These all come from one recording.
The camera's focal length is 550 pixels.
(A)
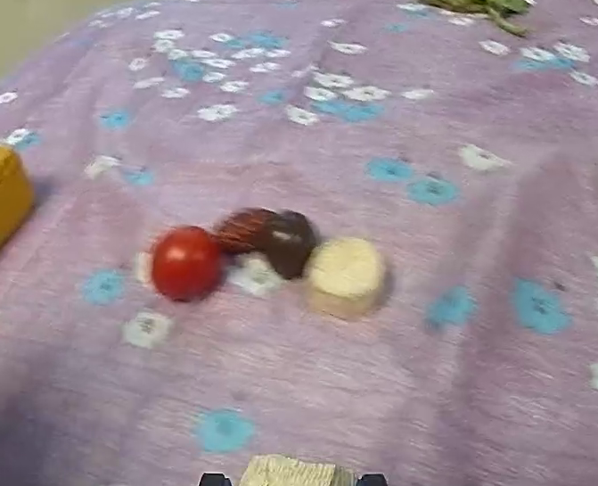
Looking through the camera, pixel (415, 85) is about 35 cm away.
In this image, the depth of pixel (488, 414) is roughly 17 cm.
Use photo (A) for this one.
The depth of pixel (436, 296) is 21 cm.
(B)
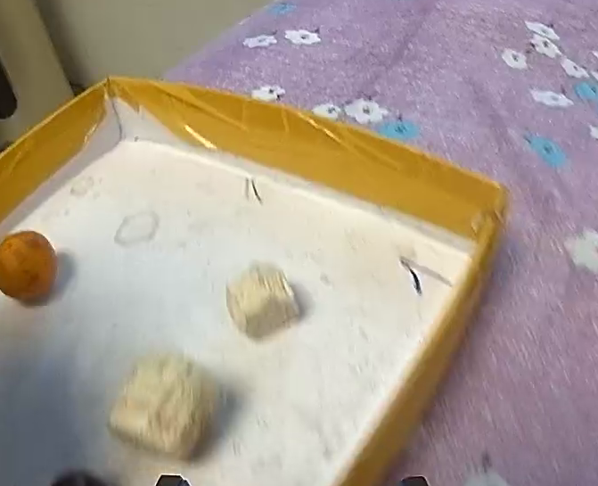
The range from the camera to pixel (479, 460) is 16 cm.
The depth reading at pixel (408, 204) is 23 cm.
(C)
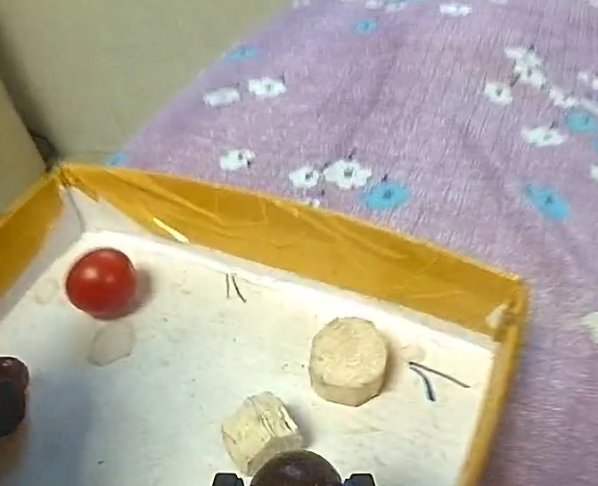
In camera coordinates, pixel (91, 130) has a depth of 182 cm.
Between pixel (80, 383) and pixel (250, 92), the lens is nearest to pixel (80, 383).
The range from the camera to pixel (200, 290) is 24 cm.
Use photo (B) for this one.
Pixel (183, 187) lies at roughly 27 cm from the camera.
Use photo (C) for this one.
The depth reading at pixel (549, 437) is 17 cm.
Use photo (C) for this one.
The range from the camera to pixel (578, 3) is 45 cm.
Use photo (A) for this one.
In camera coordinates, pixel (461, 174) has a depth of 27 cm.
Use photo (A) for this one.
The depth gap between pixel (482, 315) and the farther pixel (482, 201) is 5 cm.
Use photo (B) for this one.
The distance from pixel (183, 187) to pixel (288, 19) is 23 cm.
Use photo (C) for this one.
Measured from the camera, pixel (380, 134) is 32 cm away.
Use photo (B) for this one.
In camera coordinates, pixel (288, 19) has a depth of 43 cm.
